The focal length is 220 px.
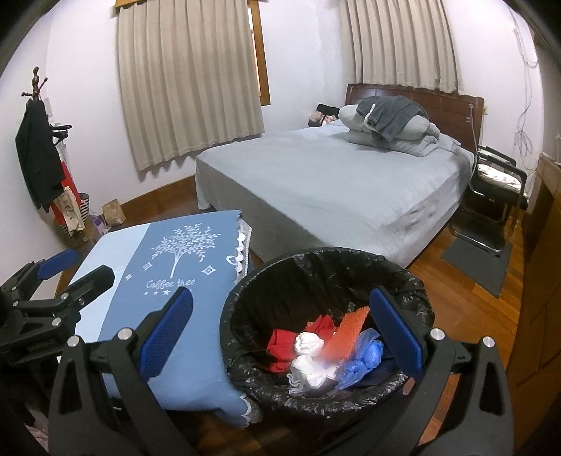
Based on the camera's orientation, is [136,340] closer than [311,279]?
Yes

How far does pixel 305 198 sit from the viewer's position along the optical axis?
0.78 m

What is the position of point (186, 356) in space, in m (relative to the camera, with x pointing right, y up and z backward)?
(-0.158, -0.207, -0.283)

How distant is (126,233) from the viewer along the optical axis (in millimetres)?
631

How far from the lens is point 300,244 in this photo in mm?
742

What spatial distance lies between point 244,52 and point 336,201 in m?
2.30

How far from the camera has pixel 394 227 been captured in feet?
2.19

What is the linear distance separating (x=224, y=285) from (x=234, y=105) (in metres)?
2.32

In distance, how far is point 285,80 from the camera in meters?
2.35

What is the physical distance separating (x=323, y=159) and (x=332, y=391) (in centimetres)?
116.3

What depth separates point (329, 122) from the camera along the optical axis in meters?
2.52

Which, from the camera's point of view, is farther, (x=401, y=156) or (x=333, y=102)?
(x=333, y=102)

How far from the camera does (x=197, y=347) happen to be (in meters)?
0.30

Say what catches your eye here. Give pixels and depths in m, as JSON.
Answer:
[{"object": "scrunched blue plastic bag", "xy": [365, 354], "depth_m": 0.296}, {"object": "black plastic bag", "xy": [245, 295], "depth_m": 0.377}, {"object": "pale grey sheet", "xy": [333, 182], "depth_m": 0.876}, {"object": "white tree", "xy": [176, 252], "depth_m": 0.515}]

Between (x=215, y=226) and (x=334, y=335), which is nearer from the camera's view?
(x=334, y=335)

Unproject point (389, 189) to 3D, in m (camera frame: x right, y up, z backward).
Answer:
(0.430, 0.162, -0.779)

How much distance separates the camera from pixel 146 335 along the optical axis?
0.07 meters

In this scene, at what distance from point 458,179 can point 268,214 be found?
1.32 metres
